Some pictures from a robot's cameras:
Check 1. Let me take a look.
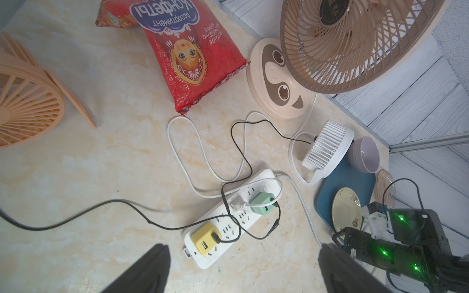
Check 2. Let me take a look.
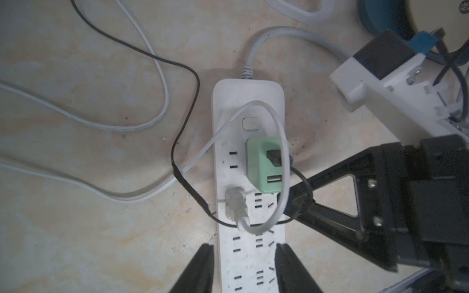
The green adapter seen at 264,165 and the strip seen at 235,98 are 0.067 metres apart.
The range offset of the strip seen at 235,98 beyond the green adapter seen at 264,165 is 0.032 metres.
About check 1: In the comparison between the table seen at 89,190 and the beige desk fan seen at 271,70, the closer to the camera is the table.
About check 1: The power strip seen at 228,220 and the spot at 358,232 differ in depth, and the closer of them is the power strip seen at 228,220.
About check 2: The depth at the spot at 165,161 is 0.168 metres.
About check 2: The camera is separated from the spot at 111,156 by 0.156 metres.
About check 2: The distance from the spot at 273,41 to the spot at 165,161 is 0.169 metres.
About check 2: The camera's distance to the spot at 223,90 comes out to 0.147 metres.
